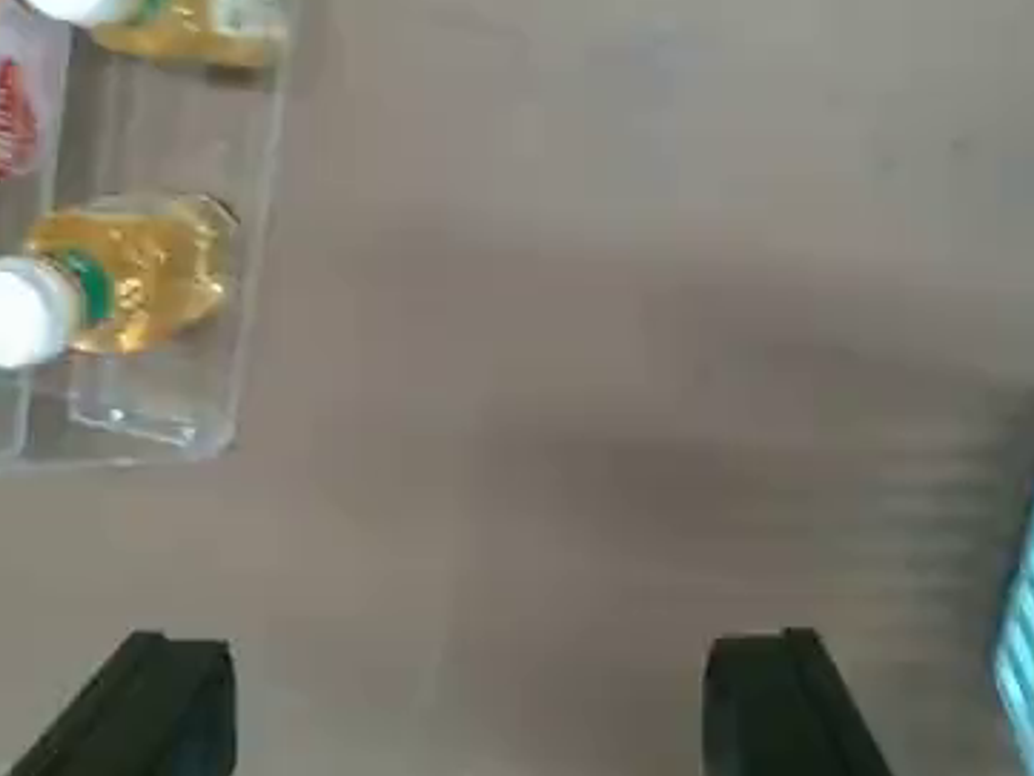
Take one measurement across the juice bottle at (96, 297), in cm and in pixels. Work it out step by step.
Real size: about 6.4 cm
Opposite edges: (84, 207), (104, 351)
Size in pixels = sqrt((104 - 84)^2 + (351 - 207)^2) = 145 px
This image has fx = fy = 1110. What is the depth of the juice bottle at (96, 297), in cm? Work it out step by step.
Depth = focal length * real size / size in pixels = 1110 * 6.4 / 145 = 49.0 cm
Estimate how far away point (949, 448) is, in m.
0.55
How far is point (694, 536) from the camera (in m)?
0.57
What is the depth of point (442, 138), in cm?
54.5
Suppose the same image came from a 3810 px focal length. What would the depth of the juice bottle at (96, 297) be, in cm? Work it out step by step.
Depth = focal length * real size / size in pixels = 3810 * 6.4 / 145 = 168.2 cm
